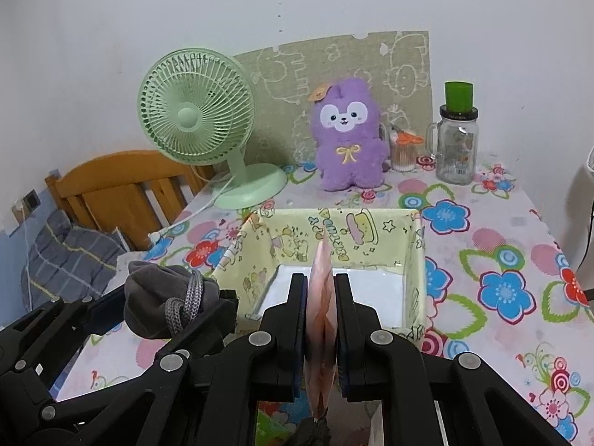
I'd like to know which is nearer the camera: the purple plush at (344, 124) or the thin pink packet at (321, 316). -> the thin pink packet
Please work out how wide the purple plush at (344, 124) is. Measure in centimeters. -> about 12.2 centimeters
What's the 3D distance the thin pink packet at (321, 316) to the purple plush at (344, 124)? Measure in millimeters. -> about 466 millimeters
